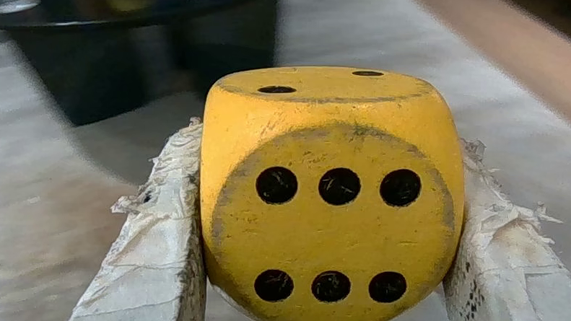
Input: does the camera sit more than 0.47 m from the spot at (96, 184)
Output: yes
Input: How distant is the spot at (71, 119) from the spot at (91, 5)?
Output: approximately 0.54 m
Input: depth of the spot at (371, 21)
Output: approximately 1.65 m
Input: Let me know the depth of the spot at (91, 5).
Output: approximately 0.77 m
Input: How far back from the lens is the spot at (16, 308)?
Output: approximately 0.84 m
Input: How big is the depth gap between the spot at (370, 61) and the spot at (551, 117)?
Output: approximately 0.24 m
